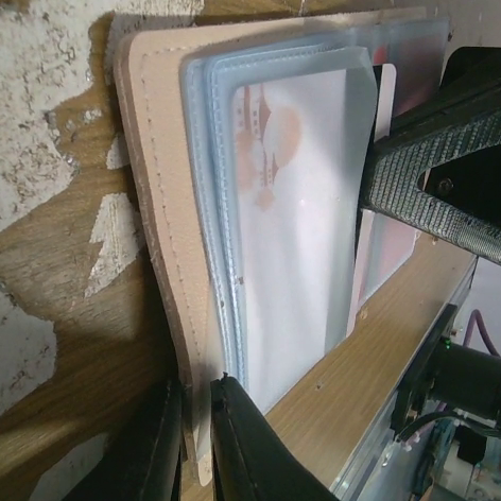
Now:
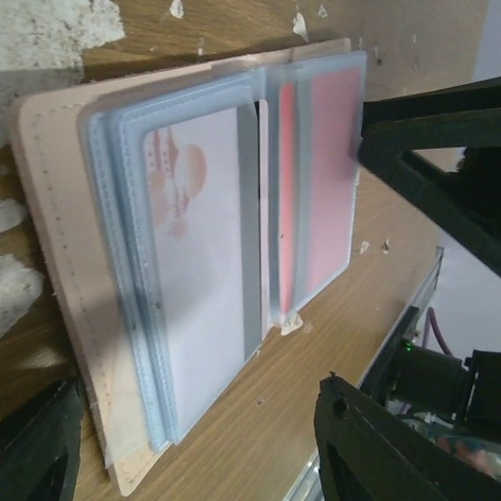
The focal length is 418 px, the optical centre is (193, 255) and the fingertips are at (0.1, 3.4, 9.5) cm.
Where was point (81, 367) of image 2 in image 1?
[175, 341]
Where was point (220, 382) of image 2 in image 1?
[294, 373]
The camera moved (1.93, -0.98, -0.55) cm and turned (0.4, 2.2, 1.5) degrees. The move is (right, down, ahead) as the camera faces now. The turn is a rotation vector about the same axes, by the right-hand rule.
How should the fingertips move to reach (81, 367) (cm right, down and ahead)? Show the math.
Same point in image 1: (175, 341)
Lens distortion: small
Without the rotation = (175, 341) rotated by (-0.4, -2.2, -1.5) degrees = (161, 345)
Disparity in x = 161 - 81 = 80 px
Pixels from centre = 161 - 193 = -32 px
Depth = (focal length * move right - pixels from centre * move ahead) / disparity = (418 * 1.93 - (-32) * (-0.55)) / 80 = (806.74 - 17.6) / 80 = 789.14 / 80 = 9.9 cm
Right of the camera = (x - centre x) * depth / focal length = (81 - 193) * 9.9 / 418 = -2.7 cm
Down from the camera = (y - centre y) * depth / focal length = (367 - 255) * 9.9 / 418 = 2.7 cm
From the fingertips = (right, down, depth) - fingertips = (-2.7, 2.7, 9.9) - (0.1, 3.4, 9.5) = (-2.8, -0.7, 0.4) cm
Between the fingers? maybe
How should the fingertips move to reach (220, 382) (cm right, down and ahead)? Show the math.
Same point in image 1: (294, 373)
Lens distortion: small
Without the rotation = (294, 373) rotated by (-0.4, -2.2, -1.5) degrees = (280, 373)
Disparity in x = 280 - 220 = 60 px
Pixels from centre = 280 - 193 = 87 px
Depth = (focal length * move right - pixels from centre * move ahead) / disparity = (418 * 1.93 - 87 * (-0.55)) / 60 = (806.74 - (-47.85)) / 60 = 854.59 / 60 = 14.2 cm
Right of the camera = (x - centre x) * depth / focal length = (220 - 193) * 14.2 / 418 = 0.9 cm
Down from the camera = (y - centre y) * depth / focal length = (382 - 255) * 14.2 / 418 = 4.3 cm
From the fingertips = (right, down, depth) - fingertips = (0.9, 4.3, 14.2) - (0.1, 3.4, 9.5) = (0.8, 0.9, 4.7) cm
Between the fingers? no
